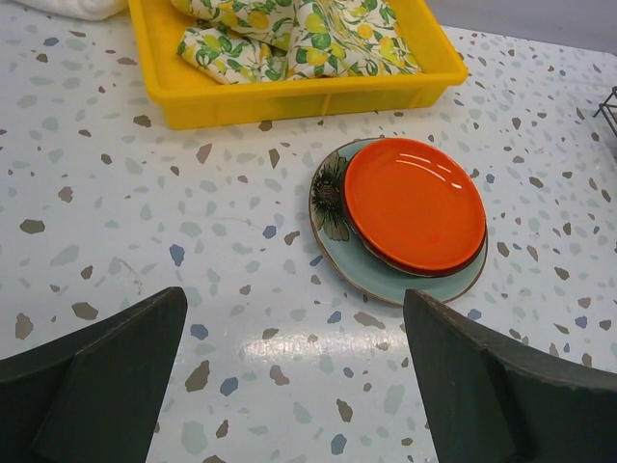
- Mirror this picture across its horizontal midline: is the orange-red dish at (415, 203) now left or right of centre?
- Right.
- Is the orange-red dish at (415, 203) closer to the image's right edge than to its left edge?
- Yes.
